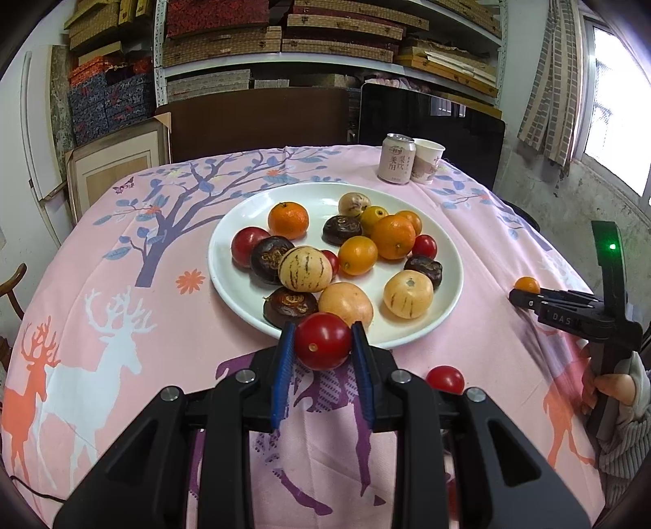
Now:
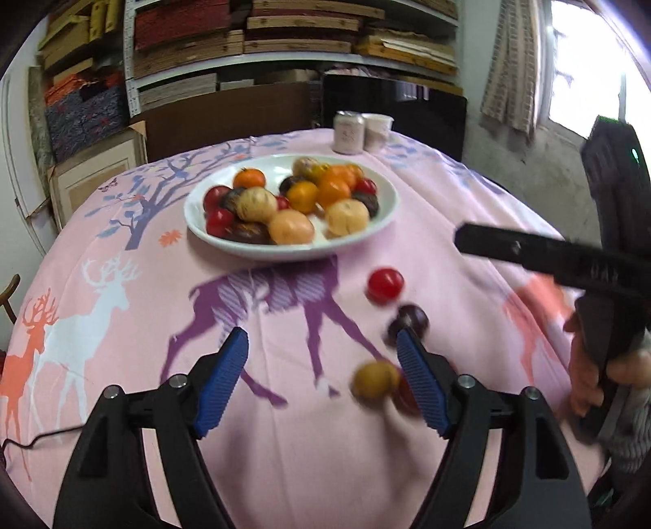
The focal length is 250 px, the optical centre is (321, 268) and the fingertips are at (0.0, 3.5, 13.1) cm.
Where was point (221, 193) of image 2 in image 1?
[257, 238]
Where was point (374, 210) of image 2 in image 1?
[437, 282]
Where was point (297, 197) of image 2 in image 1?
[350, 257]
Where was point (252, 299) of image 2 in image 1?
[294, 390]
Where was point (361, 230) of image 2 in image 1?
[423, 312]
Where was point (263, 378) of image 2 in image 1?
[307, 486]
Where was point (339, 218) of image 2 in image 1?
[403, 300]
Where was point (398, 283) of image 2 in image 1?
[458, 384]
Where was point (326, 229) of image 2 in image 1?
[381, 300]
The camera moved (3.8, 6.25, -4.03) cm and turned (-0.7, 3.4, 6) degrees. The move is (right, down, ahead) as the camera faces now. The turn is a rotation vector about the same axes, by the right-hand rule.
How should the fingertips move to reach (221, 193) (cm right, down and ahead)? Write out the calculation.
In image 1: (257, 238)
Lens distortion: too large to triangulate
Estimated depth ~ 25.6 cm
Right of the camera ~ -11.2 cm
Down from the camera ~ -8.4 cm
Offset = (right, down, depth) - fingertips = (-11.2, -8.4, 25.6) - (0.0, 3.5, 13.1) = (-11.2, -11.9, 12.5) cm
If I closed now, would that point be between the fingertips? no
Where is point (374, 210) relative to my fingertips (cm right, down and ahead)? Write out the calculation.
In image 1: (437, 282)
Lens distortion: small
With the camera's turn undone = (437, 282) rotated by (0.7, -3.4, -6) degrees = (420, 268)
Shift in y = 268 - 210 = 58 px
Pixels from centre = 268 - 268 = 0 px
Depth = (focal length * move down - pixels from centre * move ahead) / shift = (250 * 6.25 - 0 * (-4.03)) / 58 = (1562.5 - 0) / 58 = 1562.5 / 58 = 26.9 cm
Right of the camera ~ 5.9 cm
Down from the camera ~ -6.5 cm
Offset = (right, down, depth) - fingertips = (5.9, -6.5, 26.9) - (0.0, 3.5, 13.1) = (5.9, -10.0, 13.8) cm
If I closed now, would that point be between the fingertips? no
